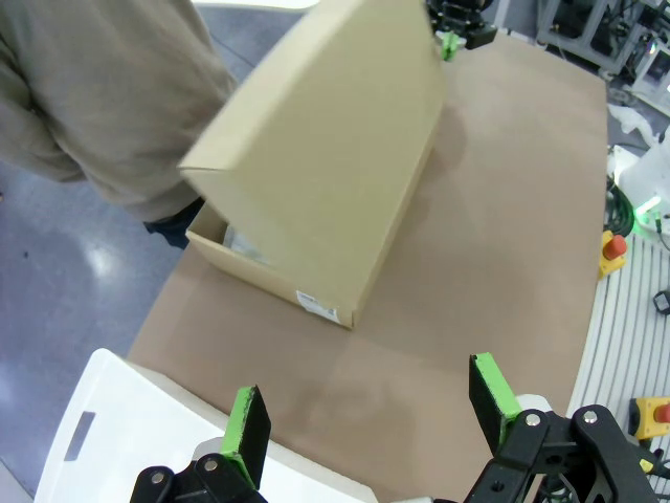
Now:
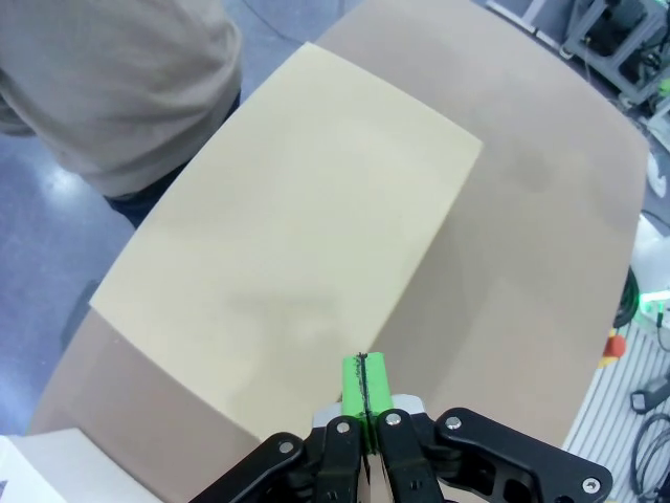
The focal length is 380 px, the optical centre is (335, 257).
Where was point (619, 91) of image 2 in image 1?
[597, 67]
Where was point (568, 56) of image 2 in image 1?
[543, 46]
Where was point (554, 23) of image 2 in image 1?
[525, 21]
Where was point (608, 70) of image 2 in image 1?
[582, 49]
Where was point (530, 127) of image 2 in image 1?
[493, 90]
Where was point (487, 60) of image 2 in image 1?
hidden
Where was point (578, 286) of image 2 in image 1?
[562, 196]
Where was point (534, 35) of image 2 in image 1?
[508, 35]
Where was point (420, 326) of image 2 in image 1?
[436, 240]
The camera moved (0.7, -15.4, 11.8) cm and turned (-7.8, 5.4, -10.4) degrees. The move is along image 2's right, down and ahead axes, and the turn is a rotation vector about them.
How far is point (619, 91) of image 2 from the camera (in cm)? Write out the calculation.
In image 1: (597, 67)
Lens distortion: too large to triangulate
Depth by eye ~ 174.1 cm
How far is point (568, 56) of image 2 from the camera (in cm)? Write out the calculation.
In image 1: (543, 46)
Lens distortion: too large to triangulate
Depth by eye ~ 172.5 cm
